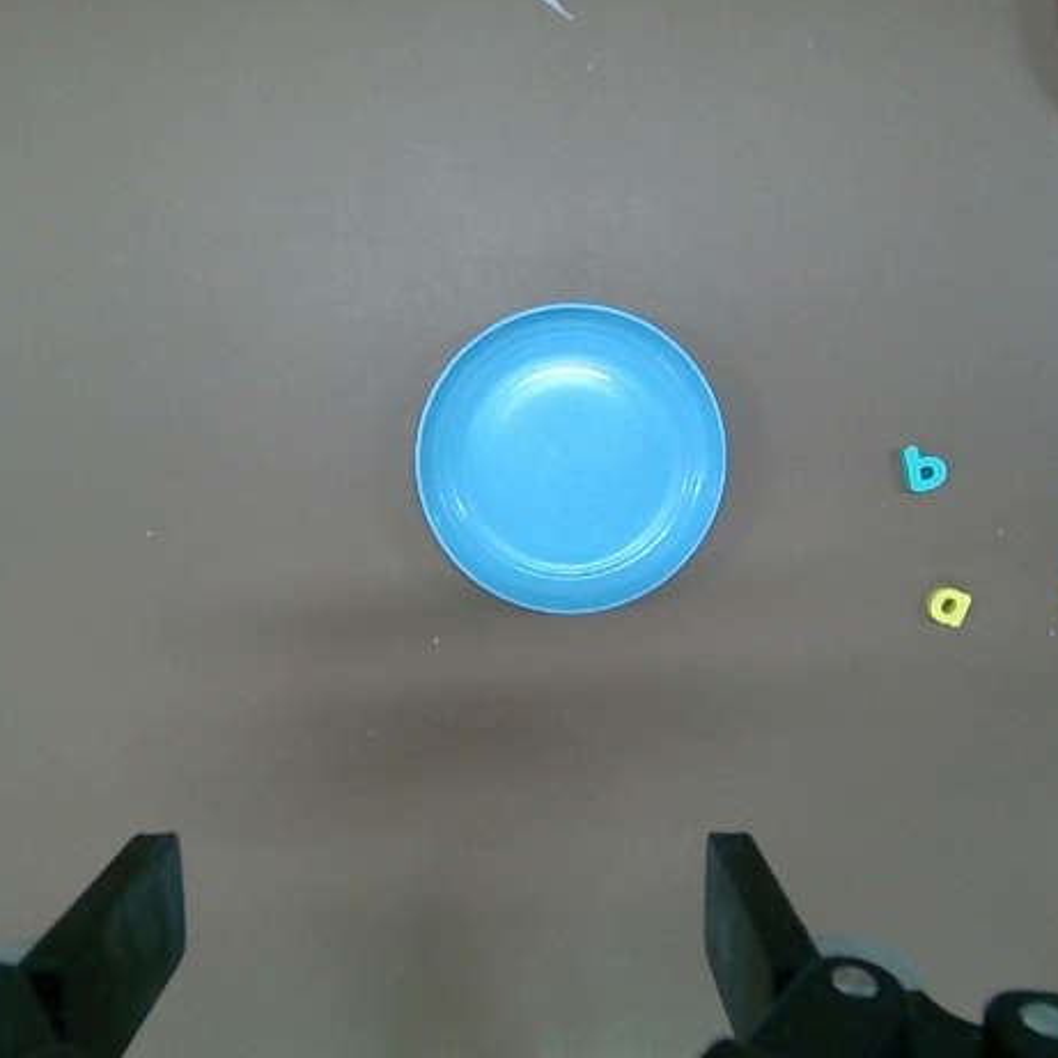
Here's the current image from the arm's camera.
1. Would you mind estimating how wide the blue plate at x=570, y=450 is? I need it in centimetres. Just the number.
19.5
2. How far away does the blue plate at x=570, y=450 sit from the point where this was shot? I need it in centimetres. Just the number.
57.9
